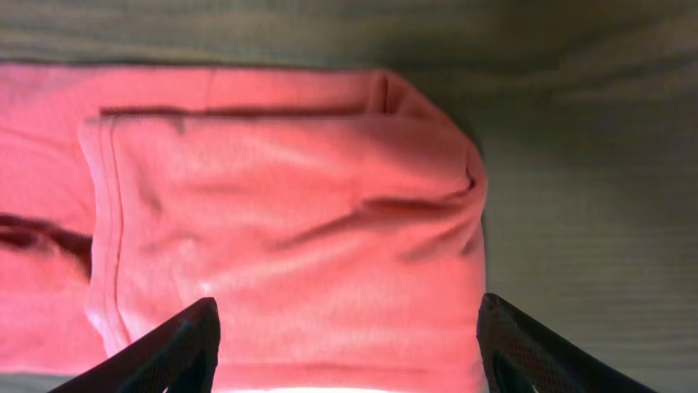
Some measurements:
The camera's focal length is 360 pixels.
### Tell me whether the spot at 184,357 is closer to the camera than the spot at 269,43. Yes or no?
Yes.

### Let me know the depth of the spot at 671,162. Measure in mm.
187 mm.

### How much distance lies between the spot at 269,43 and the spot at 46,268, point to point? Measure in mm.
189 mm.

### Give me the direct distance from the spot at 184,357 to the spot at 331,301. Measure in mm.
132 mm.

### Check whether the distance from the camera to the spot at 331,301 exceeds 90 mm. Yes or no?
Yes.

